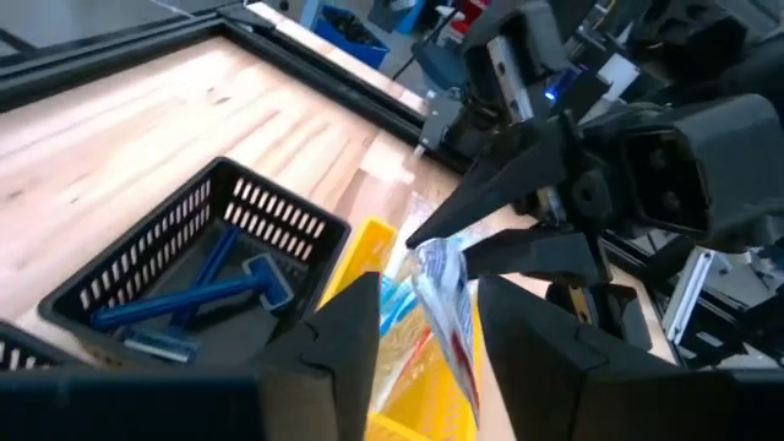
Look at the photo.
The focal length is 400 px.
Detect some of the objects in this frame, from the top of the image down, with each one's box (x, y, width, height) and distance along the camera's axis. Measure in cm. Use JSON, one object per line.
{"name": "blue plastic bin", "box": [314, 5, 76, 64], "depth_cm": 262.7}
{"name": "black plastic basket", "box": [39, 158, 311, 207], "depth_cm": 25.8}
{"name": "yellow plastic basket", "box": [322, 218, 159, 223], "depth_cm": 28.8}

